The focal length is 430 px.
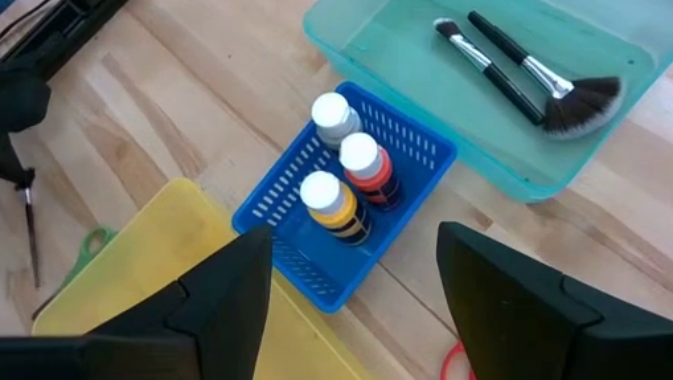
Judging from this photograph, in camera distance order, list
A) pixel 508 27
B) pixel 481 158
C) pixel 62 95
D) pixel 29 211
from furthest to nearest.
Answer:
pixel 62 95, pixel 29 211, pixel 508 27, pixel 481 158

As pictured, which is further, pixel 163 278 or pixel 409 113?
pixel 163 278

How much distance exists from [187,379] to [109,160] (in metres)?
0.48

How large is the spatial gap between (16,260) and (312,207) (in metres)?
0.39

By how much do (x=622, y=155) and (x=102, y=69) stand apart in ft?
1.84

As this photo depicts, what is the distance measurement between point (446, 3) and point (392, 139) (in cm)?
16.2

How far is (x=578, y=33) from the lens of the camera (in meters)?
0.37

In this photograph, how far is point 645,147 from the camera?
13.17 inches

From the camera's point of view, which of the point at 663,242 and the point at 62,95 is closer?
the point at 663,242

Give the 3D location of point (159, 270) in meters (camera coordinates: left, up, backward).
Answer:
(0.171, -0.078, -0.411)

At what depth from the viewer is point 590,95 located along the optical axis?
0.34 m

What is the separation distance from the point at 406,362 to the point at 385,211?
0.12 metres

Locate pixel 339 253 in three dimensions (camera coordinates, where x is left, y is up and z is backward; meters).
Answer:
(-0.002, -0.054, -0.369)

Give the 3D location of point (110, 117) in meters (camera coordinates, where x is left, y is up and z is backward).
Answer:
(0.266, 0.086, -0.492)

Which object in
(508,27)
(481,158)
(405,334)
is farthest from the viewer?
(508,27)

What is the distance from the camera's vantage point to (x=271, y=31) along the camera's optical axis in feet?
1.53

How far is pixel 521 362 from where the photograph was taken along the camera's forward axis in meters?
0.08

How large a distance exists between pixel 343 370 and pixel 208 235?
0.572 feet

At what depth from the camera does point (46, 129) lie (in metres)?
0.51

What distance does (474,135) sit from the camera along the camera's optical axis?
1.220ft

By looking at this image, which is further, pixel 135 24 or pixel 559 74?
pixel 135 24

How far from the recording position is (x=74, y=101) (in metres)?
0.52

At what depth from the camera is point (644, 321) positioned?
6.4cm
